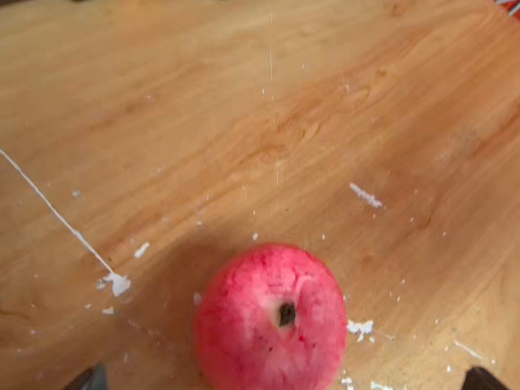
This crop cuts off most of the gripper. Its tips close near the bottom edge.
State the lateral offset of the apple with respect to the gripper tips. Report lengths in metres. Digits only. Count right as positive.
-0.007

